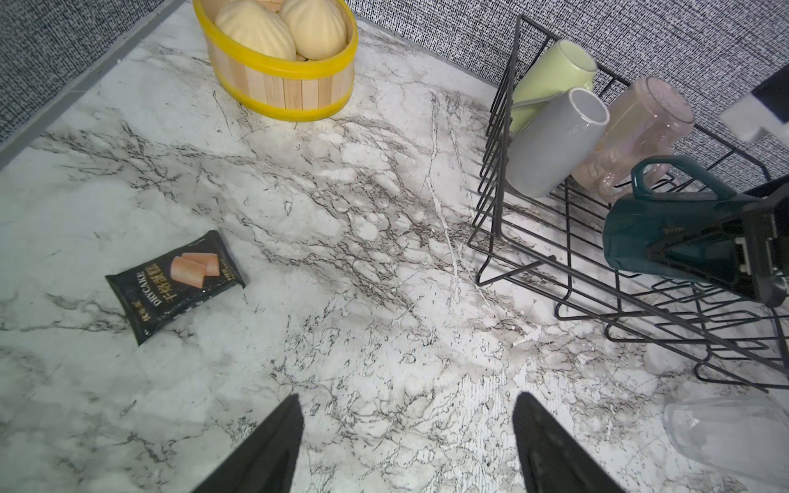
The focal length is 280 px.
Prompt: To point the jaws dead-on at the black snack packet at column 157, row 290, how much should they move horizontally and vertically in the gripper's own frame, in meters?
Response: 0.179m left, 0.026m down

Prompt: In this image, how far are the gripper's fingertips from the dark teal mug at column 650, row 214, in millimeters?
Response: About 273mm

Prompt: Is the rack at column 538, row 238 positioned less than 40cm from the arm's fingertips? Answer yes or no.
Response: Yes

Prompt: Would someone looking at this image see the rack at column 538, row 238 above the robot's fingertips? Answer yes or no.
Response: Yes

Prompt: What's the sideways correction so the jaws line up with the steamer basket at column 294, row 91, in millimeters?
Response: 113mm left

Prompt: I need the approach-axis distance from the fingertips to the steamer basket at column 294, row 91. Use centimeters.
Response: About 26.5cm

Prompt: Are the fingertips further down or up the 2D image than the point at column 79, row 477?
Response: Up

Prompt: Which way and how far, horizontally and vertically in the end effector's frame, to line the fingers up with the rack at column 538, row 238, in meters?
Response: 0.180m right, 0.063m down

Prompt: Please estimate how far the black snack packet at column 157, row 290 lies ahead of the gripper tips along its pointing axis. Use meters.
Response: About 0.105m

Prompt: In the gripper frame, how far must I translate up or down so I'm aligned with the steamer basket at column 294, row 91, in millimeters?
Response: 98mm up

